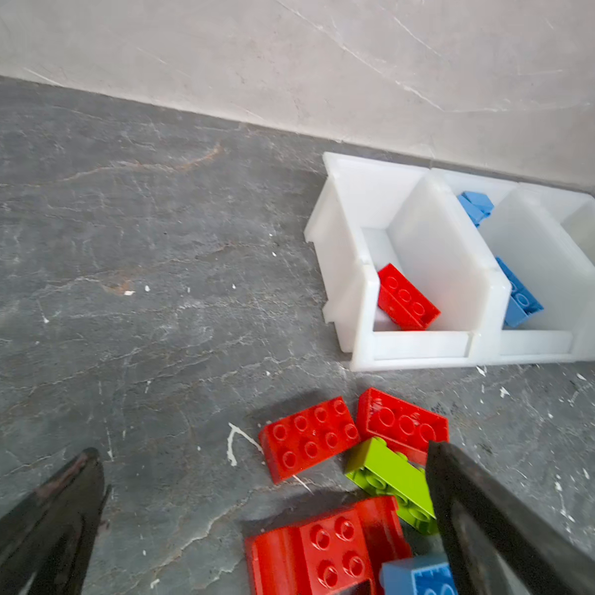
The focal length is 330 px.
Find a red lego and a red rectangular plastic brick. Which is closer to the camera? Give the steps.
Red lego: pixel (407, 306), depth ≈ 31.2 cm
Red rectangular plastic brick: pixel (318, 432), depth ≈ 22.6 cm
Comparison: 22.6 < 31.2
Closer to the camera: red rectangular plastic brick
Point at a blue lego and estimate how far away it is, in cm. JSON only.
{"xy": [523, 304], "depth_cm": 32.2}
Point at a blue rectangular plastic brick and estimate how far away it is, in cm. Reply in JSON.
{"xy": [420, 575], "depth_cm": 17.5}
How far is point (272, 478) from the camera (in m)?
0.217
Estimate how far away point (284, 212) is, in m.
0.372
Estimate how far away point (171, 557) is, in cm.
18.6
